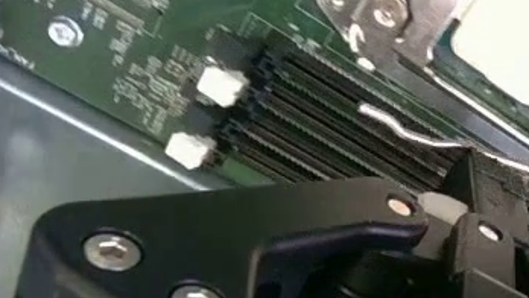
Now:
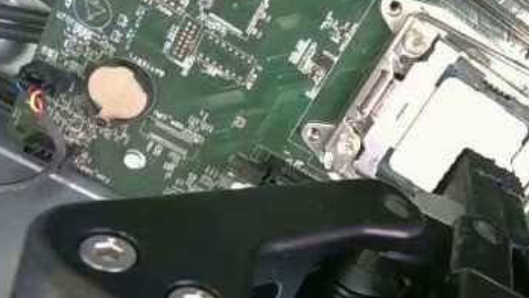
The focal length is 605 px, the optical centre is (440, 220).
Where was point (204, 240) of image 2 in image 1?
on the gripper
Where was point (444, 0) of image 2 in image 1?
out of view
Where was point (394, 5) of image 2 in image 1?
out of view
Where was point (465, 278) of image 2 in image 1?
on the gripper
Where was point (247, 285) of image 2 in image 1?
on the gripper
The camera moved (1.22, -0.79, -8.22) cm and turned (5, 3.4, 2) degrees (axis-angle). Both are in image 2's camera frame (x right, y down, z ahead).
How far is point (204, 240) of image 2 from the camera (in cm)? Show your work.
Match in image 1: it moves with the camera, so can't triangulate
Estimated depth ~ 8.3 cm
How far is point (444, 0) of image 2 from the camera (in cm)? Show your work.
Match in image 1: out of view, so can't triangulate
Estimated depth ~ 21.4 cm
